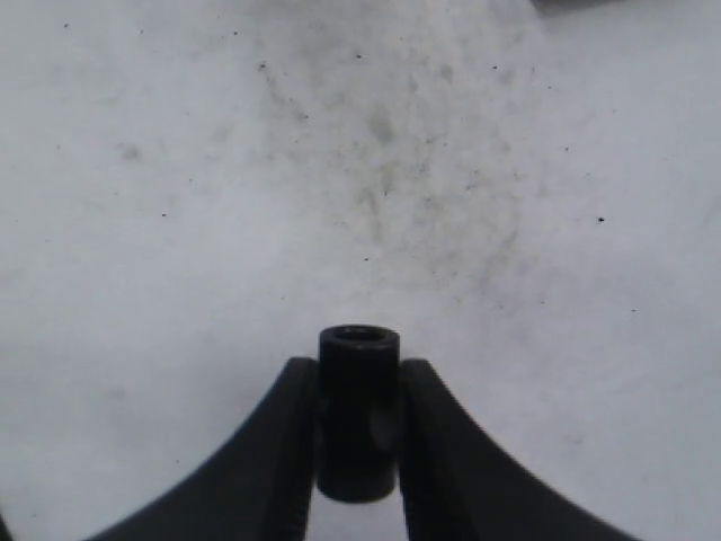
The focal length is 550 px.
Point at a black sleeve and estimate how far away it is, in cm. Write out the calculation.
Position in the image: (358, 418)
Edge pixels: (359, 325), (359, 503)
Size in the image = 503 - 325 = 178 px
Actual size ~ 3.6 cm
Depth = focal length * actual size / size in the image = 550 * 3.6 / 178 = 11.1 cm
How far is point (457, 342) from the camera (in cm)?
32.8
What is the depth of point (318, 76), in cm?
30.3
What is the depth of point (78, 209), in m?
0.272
